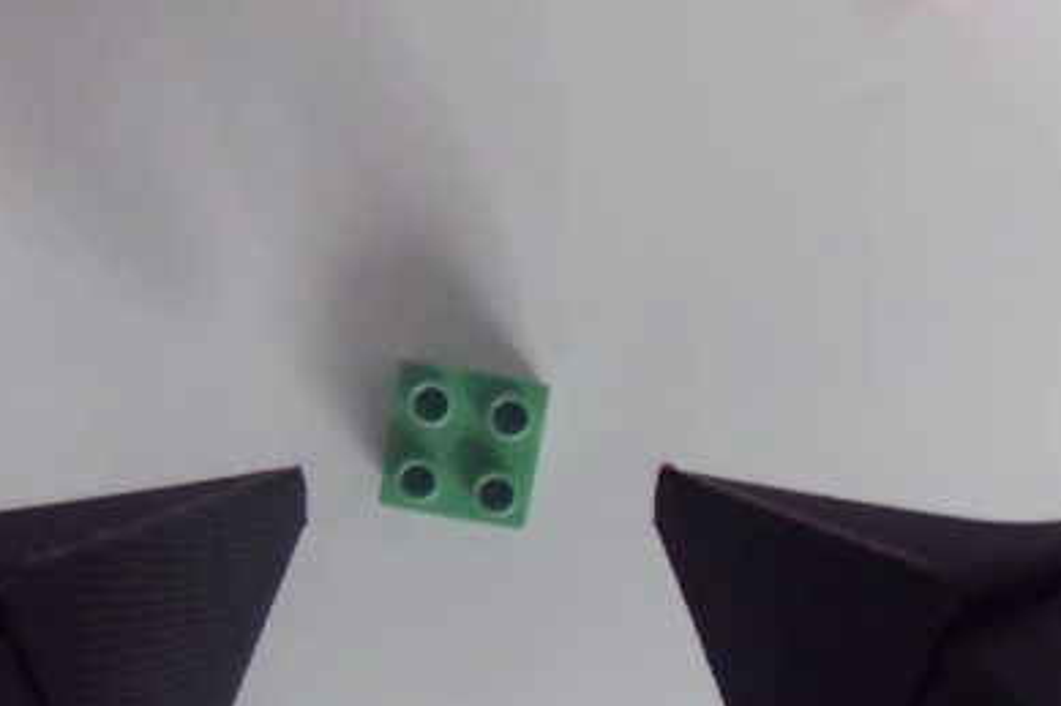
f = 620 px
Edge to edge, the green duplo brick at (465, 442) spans 3.1 cm.
